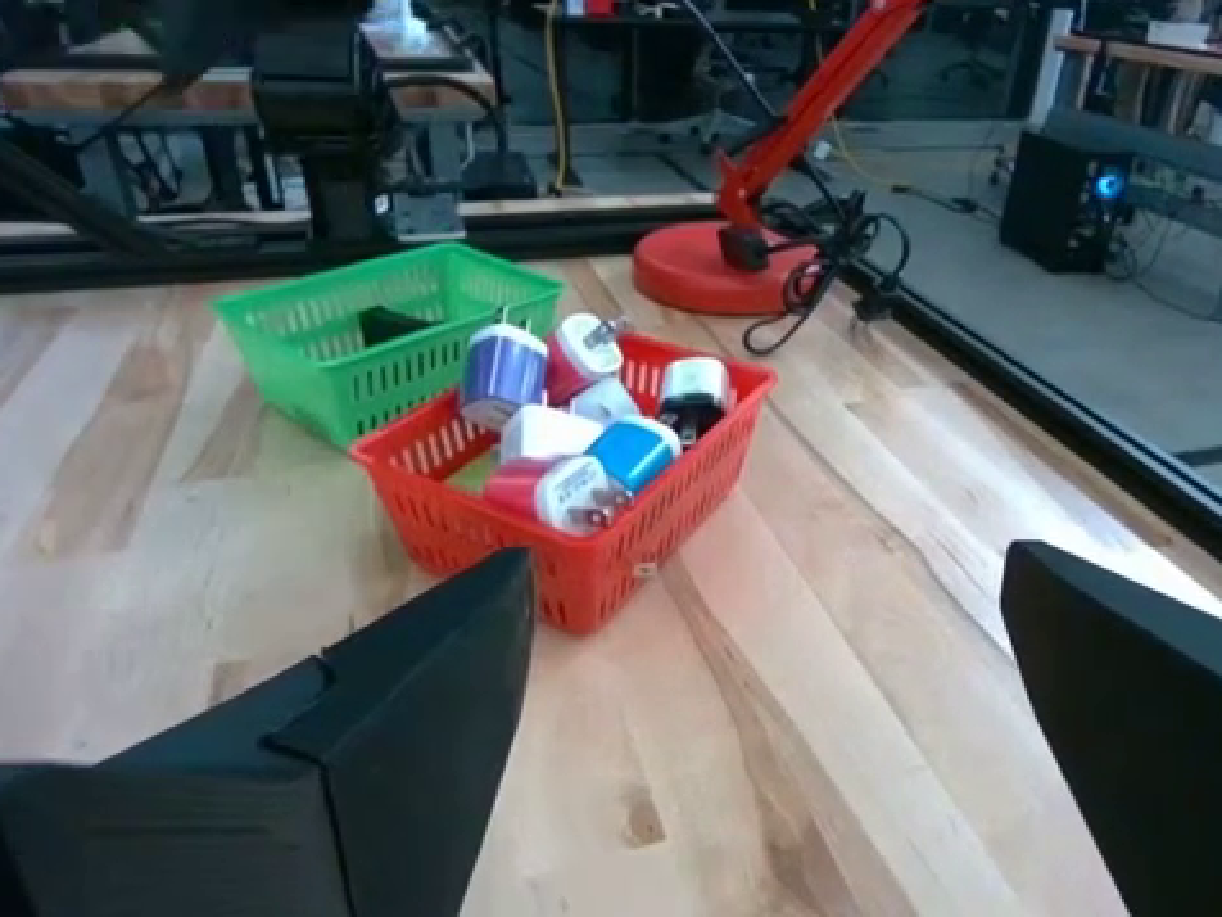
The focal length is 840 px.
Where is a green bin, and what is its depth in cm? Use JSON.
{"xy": [342, 386], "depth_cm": 38.2}
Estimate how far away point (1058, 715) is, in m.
0.094
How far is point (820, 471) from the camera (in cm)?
42.0
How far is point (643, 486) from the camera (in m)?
0.304
